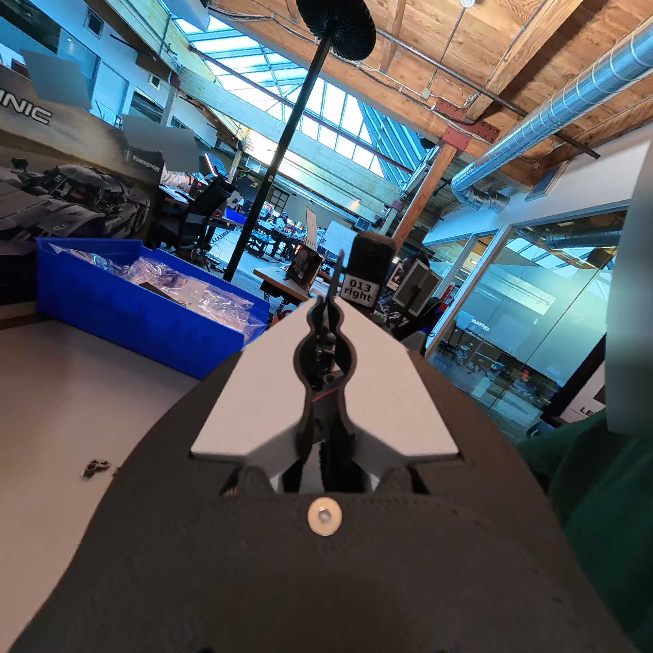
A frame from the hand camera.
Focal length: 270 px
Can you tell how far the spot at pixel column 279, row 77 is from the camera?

Somewhere near 4.993 m.

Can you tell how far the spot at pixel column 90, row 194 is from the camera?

Somewhere near 0.403 m.

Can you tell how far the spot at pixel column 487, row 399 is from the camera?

Somewhere near 4.083 m.

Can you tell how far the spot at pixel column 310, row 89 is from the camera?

Somewhere near 1.326 m.

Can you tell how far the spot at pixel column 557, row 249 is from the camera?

Somewhere near 3.365 m.

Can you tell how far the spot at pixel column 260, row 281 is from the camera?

Somewhere near 4.149 m.

